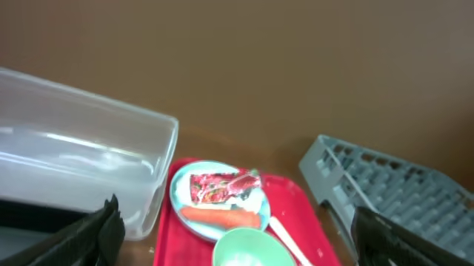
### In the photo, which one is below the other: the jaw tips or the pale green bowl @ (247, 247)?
In the photo, the pale green bowl @ (247, 247) is below the jaw tips.

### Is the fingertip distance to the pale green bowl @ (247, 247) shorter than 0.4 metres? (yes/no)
Yes.

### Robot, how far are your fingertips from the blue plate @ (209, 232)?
30.7 centimetres in a straight line.

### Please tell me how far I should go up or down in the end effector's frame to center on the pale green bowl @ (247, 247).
Move 23.6 centimetres down.

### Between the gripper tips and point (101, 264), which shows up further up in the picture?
In the picture, the gripper tips appear further up.

